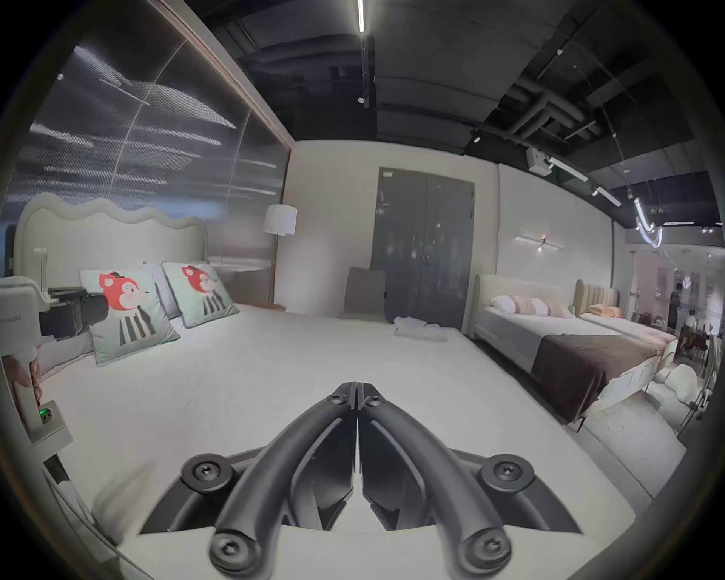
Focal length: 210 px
I want to know how far point (301,224) is from the camera. Measure in m. -> roughly 2.87m
I want to know how far point (332,262) is from the camera. Measure in m. -> roughly 2.92m
I want to know how far point (297,261) is from the camera. Measure in m. -> roughly 2.91m
